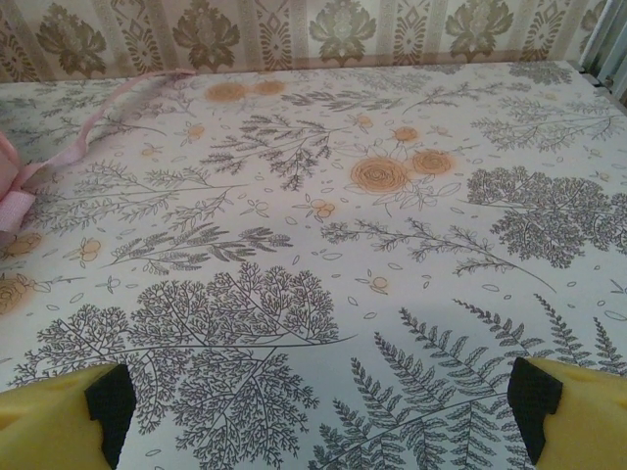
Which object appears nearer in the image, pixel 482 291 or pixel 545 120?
pixel 482 291

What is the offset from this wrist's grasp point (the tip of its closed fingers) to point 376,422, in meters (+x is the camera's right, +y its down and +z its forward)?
(0.024, 0.044, 0.068)

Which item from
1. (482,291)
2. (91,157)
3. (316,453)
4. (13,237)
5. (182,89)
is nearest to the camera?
(316,453)

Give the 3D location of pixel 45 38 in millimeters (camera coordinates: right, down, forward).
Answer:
(-281, -203, 392)

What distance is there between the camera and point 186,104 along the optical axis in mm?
346

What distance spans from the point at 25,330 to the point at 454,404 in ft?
0.70

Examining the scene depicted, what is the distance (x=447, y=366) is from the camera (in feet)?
0.58

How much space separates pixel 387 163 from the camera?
280 millimetres

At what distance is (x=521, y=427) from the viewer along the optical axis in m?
0.09

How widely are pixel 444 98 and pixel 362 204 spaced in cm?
15.9

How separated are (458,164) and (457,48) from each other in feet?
0.68

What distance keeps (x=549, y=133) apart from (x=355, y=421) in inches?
10.61

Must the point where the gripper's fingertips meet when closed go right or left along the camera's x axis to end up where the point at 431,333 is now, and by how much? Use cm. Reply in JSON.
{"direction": "right", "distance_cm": 5.6}

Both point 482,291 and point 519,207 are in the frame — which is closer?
point 482,291

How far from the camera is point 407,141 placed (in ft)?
0.98

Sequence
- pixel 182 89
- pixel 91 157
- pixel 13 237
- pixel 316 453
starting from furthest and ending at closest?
pixel 182 89, pixel 91 157, pixel 13 237, pixel 316 453

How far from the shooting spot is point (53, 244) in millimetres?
235

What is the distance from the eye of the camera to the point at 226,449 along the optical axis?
0.15 meters

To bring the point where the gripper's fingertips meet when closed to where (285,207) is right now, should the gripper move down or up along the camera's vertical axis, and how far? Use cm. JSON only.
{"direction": "up", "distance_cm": 5.4}

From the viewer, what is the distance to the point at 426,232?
9.16 inches

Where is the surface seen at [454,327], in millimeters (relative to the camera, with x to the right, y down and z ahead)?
(68, 46, 190)

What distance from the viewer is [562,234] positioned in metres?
0.23

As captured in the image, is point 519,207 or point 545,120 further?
point 545,120

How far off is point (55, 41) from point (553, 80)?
500 mm

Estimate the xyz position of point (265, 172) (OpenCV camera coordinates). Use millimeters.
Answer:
(-37, -45, 277)

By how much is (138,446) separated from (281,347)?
0.07 metres

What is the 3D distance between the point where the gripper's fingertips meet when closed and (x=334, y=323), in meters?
0.10
